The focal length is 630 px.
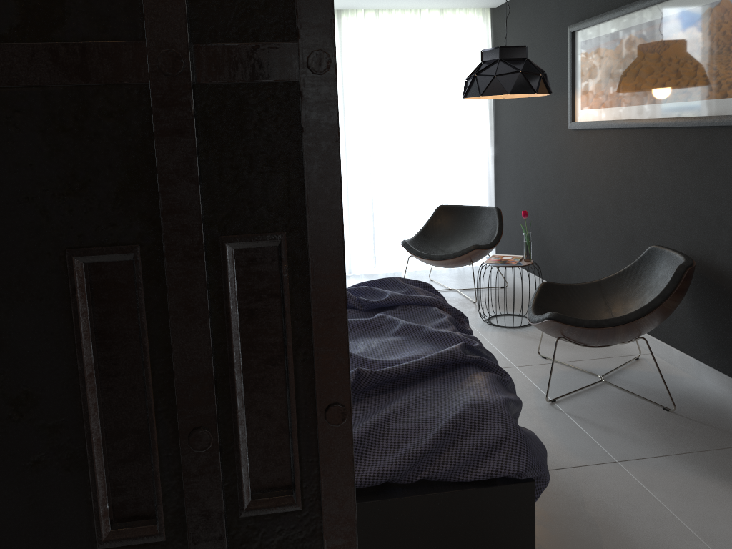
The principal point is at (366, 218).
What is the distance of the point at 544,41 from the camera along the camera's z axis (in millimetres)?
4961

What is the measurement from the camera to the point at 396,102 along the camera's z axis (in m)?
6.00

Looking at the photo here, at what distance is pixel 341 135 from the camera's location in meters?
5.98

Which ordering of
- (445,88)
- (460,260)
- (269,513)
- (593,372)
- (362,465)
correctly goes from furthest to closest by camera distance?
(445,88), (460,260), (593,372), (362,465), (269,513)

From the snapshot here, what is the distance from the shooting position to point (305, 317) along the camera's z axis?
0.61 m

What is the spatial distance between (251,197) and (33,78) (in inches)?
8.0

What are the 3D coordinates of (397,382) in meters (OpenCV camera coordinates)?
(0.11, 0.57, 2.18)

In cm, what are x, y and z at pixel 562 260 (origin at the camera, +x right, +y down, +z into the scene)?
(152, 33, 488)

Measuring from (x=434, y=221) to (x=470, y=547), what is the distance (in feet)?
12.9

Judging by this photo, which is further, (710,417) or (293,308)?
(710,417)

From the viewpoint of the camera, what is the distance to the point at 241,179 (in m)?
0.58

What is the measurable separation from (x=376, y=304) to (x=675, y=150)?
1.90m

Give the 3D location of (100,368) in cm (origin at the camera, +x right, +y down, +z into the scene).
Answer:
(-24, 14, 57)

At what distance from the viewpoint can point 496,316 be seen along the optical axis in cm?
429

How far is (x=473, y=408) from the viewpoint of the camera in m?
1.95

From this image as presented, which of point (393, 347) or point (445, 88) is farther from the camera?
point (445, 88)

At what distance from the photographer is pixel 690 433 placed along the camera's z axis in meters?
2.78

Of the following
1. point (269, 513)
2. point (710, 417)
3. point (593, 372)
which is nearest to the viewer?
point (269, 513)

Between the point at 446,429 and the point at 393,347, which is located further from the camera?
the point at 393,347

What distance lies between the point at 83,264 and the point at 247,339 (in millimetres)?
165

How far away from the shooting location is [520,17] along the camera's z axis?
17.7 feet

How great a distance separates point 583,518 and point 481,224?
11.3 feet

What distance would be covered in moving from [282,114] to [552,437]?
8.59 ft
